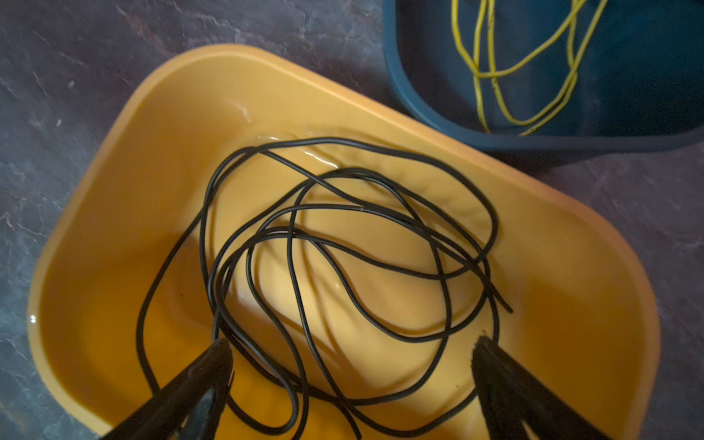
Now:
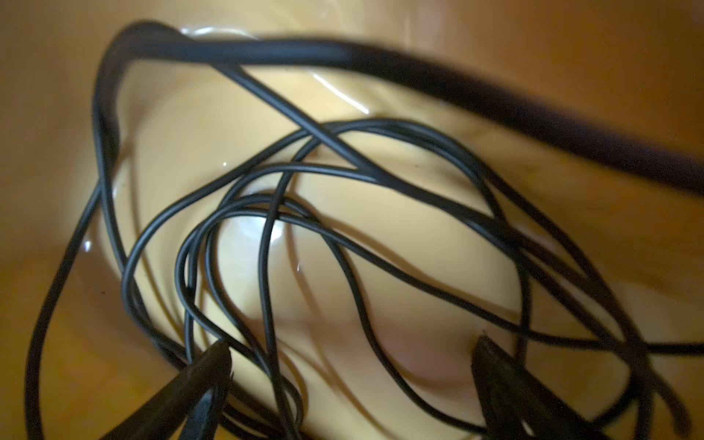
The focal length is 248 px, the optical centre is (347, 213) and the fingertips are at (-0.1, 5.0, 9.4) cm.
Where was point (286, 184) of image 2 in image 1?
[295, 217]
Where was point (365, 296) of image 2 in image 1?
[346, 275]
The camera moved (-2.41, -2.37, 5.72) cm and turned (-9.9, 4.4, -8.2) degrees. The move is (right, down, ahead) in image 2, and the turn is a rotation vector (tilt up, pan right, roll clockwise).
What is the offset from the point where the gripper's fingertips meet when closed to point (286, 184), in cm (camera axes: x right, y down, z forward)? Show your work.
Match in image 1: (295, 217)
Lens distortion: small, but non-square pixels can throw off triangulation
Depth ≈ 10.0 cm
Right of the camera = (x - centre x) × depth / focal length = (286 - 347) × 10.0 / 248 = -2.5 cm
Down from the camera = (y - centre y) × depth / focal length = (184 - 213) × 10.0 / 248 = -1.2 cm
Offset = (right, down, depth) - fingertips = (-2.5, -1.2, 10.0) - (-0.1, 5.0, 9.4) = (-2.4, -6.2, 0.6) cm
If I closed now, would that point be between the fingertips? no
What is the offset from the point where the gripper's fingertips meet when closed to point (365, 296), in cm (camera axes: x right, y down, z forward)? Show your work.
Match in image 1: (346, 275)
Lens distortion: small
Corrected for the turn = (346, 275) rotated by (9.9, -4.4, 8.2) degrees = (322, 229)
Disparity in y = 229 - 296 = -67 px
Pixels from centre = 229 - 213 = 16 px
Depth = (focal length × move down - pixels from centre × move ahead) / disparity = (248 × (-2.37) - 16 × 5.72) / (-67) = (-587.76 - 91.52) / (-67) = -679.28 / (-67) = 10.1 cm
Right of the camera ≈ 0.7 cm
Down from the camera ≈ 3.2 cm
Offset = (right, down, depth) - fingertips = (0.7, 3.2, 10.1) - (-0.1, 5.0, 9.4) = (0.8, -1.8, 0.7) cm
If I closed now, would that point be between the fingertips? maybe
